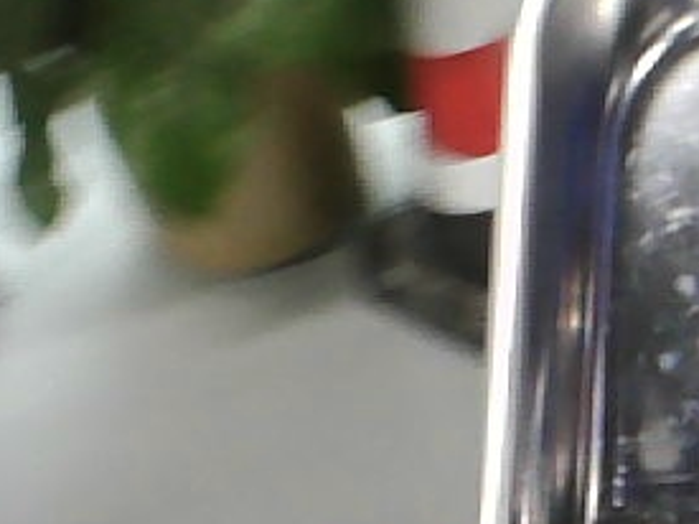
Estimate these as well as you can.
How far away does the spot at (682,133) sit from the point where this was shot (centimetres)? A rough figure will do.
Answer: 15
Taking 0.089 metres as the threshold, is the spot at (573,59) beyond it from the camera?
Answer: Yes
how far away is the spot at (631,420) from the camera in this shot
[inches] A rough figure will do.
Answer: 6
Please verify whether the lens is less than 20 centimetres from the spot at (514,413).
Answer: Yes
